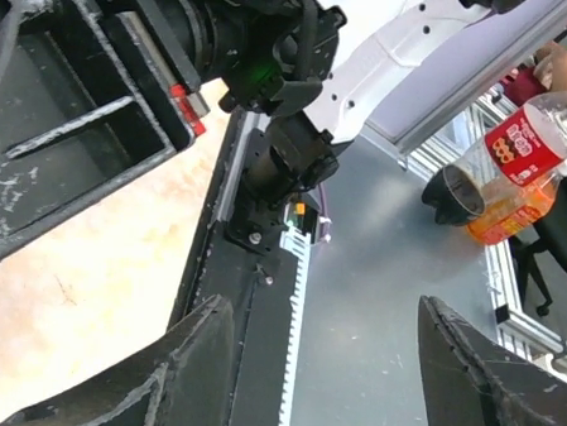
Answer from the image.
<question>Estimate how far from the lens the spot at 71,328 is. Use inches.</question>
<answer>18.3 in</answer>
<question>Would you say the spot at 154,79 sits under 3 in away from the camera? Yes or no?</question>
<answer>No</answer>
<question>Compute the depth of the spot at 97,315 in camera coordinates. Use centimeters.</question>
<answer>48.5 cm</answer>
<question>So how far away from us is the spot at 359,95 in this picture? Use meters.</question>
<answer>0.545 m</answer>
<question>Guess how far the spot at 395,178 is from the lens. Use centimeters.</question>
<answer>92.2 cm</answer>
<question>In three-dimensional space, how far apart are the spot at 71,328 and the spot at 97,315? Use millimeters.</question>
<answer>26 mm</answer>
